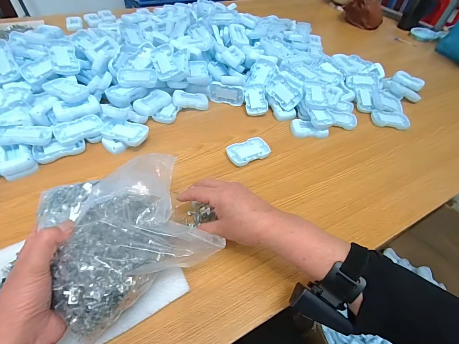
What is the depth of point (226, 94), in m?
0.625
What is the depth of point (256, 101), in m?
0.629
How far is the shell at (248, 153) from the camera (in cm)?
53.2
